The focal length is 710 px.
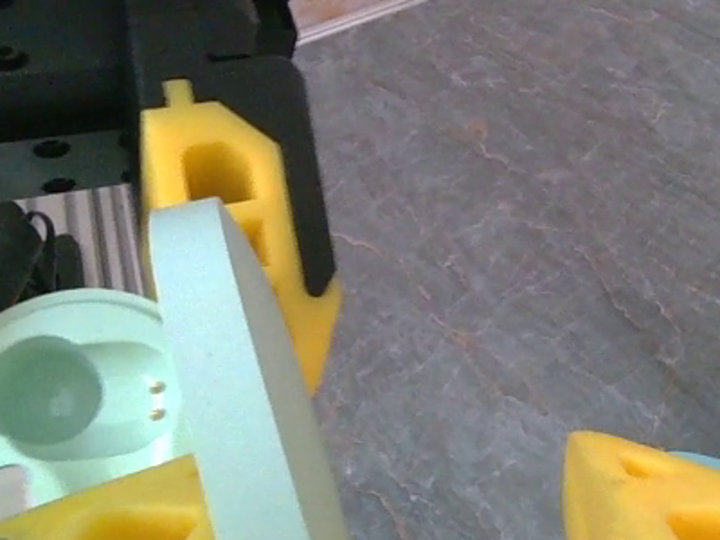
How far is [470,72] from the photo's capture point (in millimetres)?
568

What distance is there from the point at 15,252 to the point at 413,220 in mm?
246

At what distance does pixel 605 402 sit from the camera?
0.400m

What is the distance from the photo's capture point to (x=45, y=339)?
0.096m

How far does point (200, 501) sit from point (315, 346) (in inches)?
1.68

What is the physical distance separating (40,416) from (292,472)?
42mm

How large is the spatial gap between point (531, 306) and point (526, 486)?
0.111 metres

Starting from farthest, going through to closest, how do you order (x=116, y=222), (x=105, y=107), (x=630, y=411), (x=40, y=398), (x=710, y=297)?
1. (x=116, y=222)
2. (x=710, y=297)
3. (x=630, y=411)
4. (x=105, y=107)
5. (x=40, y=398)

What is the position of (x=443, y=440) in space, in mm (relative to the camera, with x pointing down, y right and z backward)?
(96, 49, -409)

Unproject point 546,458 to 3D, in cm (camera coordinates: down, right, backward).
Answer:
(10.4, 10.3, -39.1)

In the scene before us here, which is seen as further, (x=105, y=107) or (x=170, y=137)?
(x=105, y=107)

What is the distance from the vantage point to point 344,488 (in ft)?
1.335

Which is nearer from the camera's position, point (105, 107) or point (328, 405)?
point (105, 107)

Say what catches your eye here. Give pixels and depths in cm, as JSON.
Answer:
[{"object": "lid", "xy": [234, 389], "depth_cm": 7.1}, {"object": "table", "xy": [567, 173], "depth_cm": 49.3}]

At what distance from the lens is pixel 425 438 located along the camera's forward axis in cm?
41.2

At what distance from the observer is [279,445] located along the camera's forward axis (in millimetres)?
69

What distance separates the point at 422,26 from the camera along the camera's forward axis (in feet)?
2.014

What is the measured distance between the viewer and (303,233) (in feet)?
0.376
